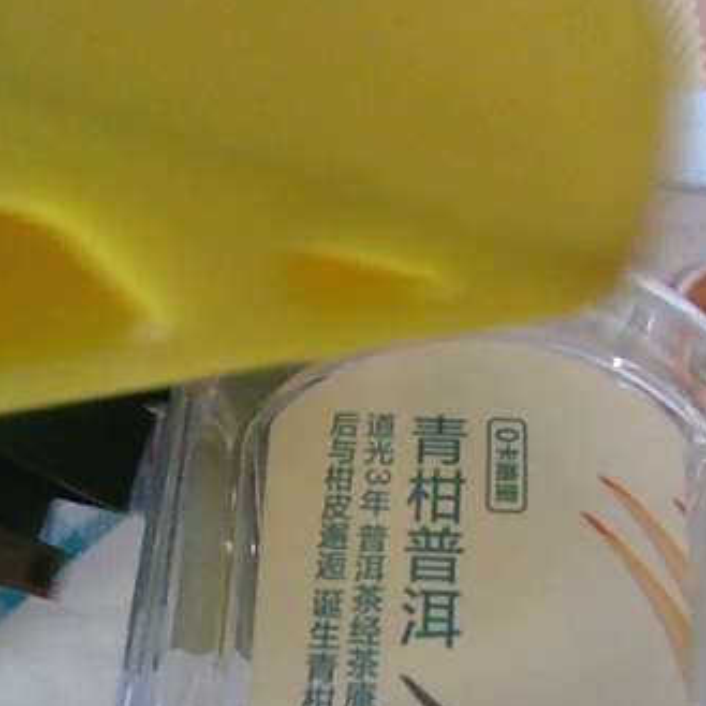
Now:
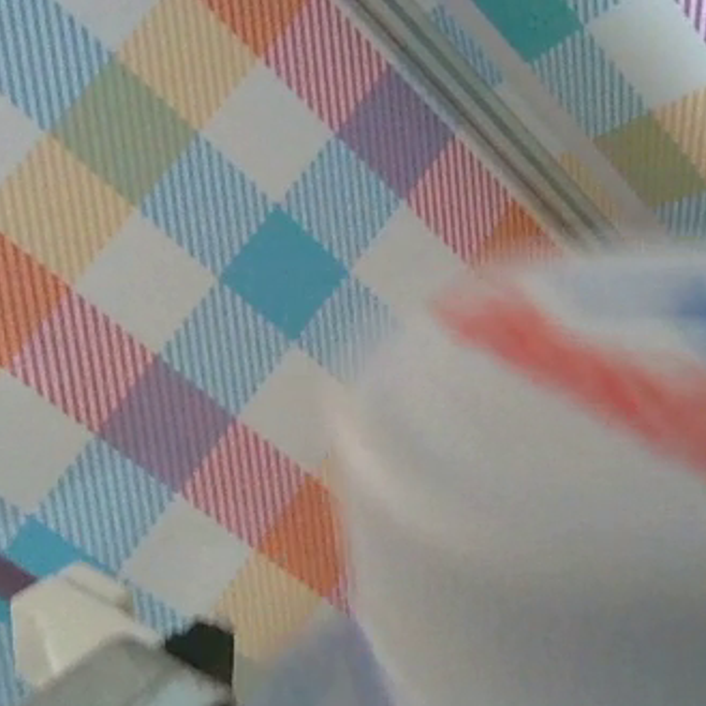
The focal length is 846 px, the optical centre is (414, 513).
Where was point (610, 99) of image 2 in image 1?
out of view
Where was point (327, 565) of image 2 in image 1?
hidden
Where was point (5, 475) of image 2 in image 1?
out of view
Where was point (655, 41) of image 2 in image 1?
out of view
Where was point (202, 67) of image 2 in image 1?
out of view
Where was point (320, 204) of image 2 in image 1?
out of view
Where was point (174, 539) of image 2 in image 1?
out of view
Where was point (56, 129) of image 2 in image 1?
out of view
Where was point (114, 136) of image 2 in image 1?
out of view
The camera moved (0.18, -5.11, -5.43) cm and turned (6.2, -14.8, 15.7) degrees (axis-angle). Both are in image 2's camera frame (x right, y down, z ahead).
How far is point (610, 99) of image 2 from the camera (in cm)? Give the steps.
In image 1: out of view, so can't triangulate
Estimated depth ≈ 70.3 cm
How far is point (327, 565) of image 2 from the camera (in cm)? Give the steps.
In image 1: hidden, so can't triangulate
Estimated depth ≈ 82.1 cm
